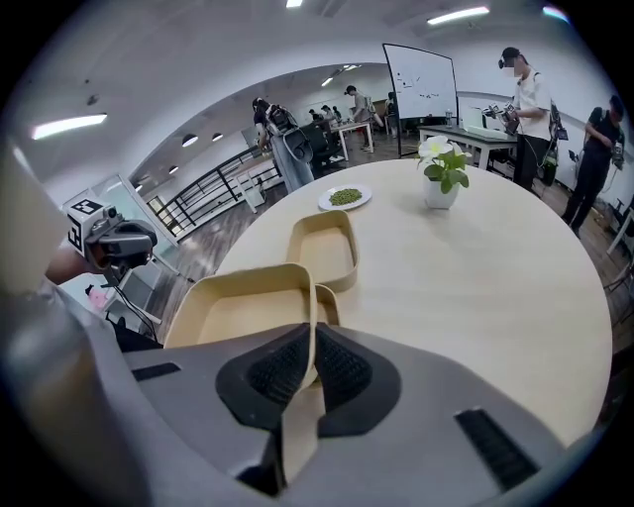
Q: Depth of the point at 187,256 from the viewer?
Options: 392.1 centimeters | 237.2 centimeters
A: 237.2 centimeters
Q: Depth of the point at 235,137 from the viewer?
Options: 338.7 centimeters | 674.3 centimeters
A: 338.7 centimeters
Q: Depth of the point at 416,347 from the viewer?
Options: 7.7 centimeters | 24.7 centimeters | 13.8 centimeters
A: 13.8 centimeters
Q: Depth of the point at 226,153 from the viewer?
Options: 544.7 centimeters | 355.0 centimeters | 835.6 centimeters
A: 355.0 centimeters
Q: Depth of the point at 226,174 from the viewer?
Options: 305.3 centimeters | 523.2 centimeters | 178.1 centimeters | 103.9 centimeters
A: 305.3 centimeters
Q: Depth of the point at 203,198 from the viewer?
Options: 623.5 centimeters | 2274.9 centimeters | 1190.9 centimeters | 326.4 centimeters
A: 326.4 centimeters
